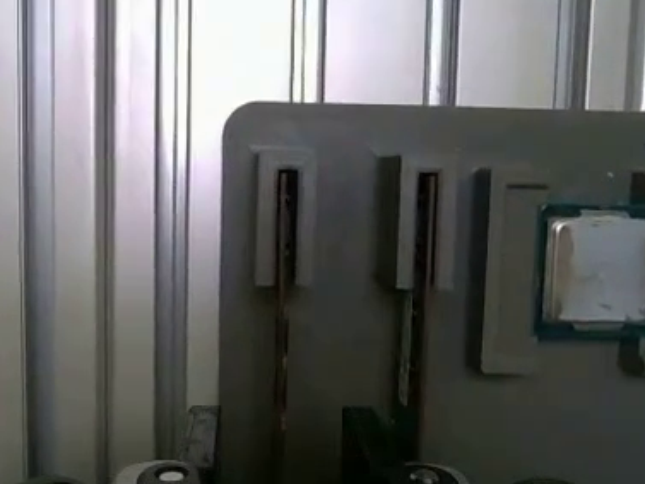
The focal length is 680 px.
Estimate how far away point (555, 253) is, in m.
0.182
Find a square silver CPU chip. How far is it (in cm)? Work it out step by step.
Location: (603, 253)
Edges: (598, 329), (605, 210)
Size in the image = sqrt((605 - 598)^2 + (329 - 210)^2) = 119 px
Physical size ≈ 3.3 cm
Distance = focal length * physical size / size in the image = 680 * 3.3 / 119 = 18.9 cm
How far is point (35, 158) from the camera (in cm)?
19.7
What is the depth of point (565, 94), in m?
0.197
